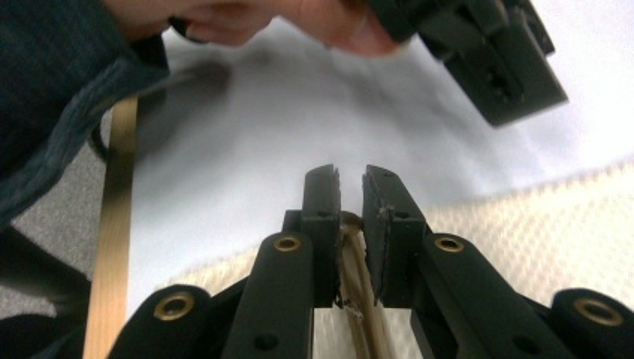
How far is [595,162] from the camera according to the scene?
0.486 ft

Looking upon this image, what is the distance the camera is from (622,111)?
16.1 cm

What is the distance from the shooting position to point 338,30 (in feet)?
0.327

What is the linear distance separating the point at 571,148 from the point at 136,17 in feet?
0.634

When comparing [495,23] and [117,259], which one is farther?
[117,259]

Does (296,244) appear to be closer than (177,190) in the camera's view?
Yes

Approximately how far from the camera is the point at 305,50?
19.4 centimetres

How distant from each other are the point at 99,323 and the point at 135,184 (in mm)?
63

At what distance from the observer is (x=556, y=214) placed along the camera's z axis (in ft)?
0.433

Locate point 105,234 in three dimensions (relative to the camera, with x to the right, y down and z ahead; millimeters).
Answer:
(-105, 27, 160)

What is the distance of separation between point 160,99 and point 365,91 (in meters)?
0.114

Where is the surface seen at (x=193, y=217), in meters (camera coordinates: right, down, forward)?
(-0.055, 0.017, 0.145)

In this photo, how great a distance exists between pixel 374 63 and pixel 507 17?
10.5cm

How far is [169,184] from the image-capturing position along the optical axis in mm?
154

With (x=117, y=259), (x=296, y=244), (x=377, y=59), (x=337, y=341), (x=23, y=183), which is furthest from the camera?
(x=377, y=59)

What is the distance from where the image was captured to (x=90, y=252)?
2.527ft

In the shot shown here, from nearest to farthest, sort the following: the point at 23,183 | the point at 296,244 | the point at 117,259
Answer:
the point at 296,244, the point at 23,183, the point at 117,259

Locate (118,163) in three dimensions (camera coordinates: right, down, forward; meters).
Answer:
(-0.108, -0.008, 0.177)

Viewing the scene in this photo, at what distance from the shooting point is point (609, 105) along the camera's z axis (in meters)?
0.164

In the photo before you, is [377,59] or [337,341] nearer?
[337,341]

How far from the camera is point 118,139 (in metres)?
0.186

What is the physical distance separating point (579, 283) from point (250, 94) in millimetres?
169

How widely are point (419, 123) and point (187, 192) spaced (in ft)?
0.387
